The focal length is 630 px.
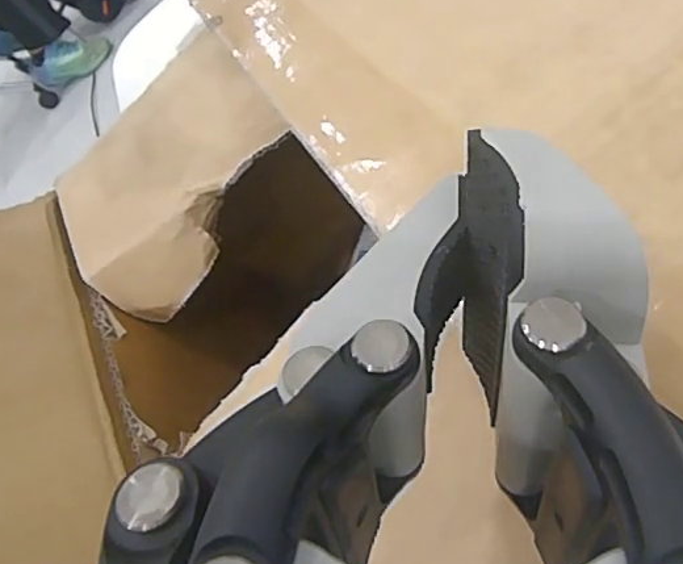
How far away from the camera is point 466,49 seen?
20.0 centimetres

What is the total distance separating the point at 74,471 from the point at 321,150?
0.138 m

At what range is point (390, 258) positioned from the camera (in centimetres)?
10.7

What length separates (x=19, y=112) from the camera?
242.5 cm

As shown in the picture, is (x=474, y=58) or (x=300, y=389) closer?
(x=300, y=389)

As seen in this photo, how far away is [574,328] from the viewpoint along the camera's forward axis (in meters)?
0.079

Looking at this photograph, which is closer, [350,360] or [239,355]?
[350,360]

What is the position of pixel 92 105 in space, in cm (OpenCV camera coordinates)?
(-80.3, -56.0, 213.5)

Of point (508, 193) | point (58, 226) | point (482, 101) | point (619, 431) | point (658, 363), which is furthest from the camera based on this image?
point (58, 226)

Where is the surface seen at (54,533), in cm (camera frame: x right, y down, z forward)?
(-9.1, 7.9, 23.3)

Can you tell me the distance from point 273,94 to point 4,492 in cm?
16.3

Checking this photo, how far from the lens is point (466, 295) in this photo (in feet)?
0.386

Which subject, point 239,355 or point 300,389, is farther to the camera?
point 239,355

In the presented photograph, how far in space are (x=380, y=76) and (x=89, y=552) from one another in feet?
0.584

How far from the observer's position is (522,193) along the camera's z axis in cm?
9.8

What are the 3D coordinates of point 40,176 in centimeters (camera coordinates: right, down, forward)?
(-93.9, -32.9, 213.7)

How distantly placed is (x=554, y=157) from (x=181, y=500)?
7.5 cm

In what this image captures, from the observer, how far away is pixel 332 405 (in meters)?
0.082

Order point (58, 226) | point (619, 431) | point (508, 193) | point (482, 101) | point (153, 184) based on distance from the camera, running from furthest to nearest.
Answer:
point (58, 226)
point (153, 184)
point (482, 101)
point (508, 193)
point (619, 431)

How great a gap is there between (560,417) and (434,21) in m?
0.174

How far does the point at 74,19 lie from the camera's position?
90.12 inches

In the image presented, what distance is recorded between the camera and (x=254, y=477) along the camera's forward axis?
73 millimetres

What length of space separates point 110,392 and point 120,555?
0.697 ft
